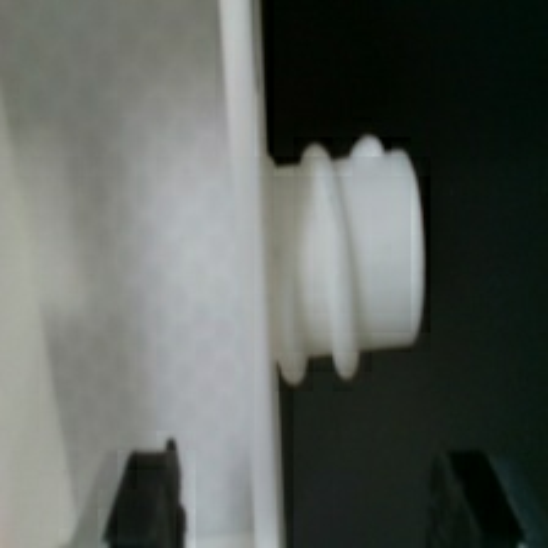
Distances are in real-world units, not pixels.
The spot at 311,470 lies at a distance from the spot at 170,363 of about 5 cm.
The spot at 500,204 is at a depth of 10 cm.
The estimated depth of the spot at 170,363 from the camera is 11 cm.
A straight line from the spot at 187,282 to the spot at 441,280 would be 7 cm long.
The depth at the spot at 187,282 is 10 cm.
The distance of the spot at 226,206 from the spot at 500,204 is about 7 cm.
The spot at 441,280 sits 10 cm from the camera.
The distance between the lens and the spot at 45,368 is 11 cm.
